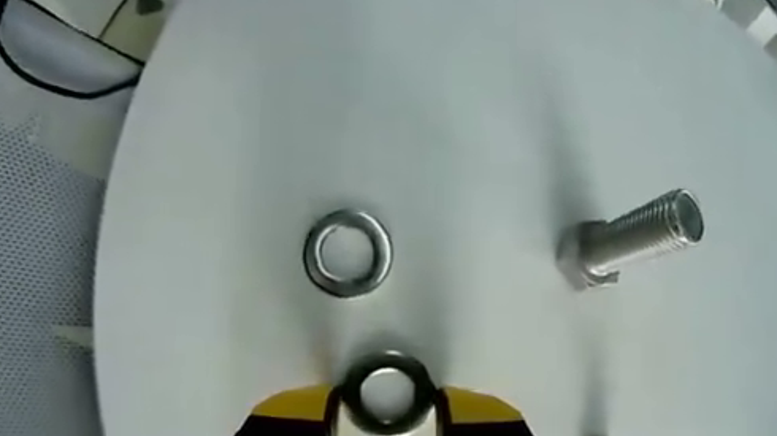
Query: Can you estimate how wide the small washer at [340, 286] actually is?
Result: 0.036 m
